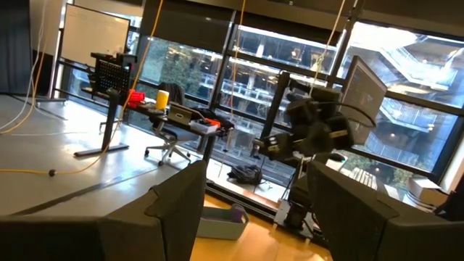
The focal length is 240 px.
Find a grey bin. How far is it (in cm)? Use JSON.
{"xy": [222, 222], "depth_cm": 59.9}
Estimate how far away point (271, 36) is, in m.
3.396
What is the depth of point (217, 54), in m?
3.702
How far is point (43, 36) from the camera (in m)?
3.991
